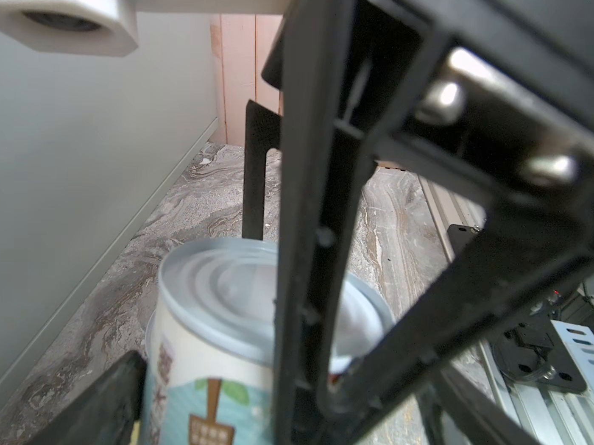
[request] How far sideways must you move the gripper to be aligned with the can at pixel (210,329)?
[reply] 1.4 cm to the left
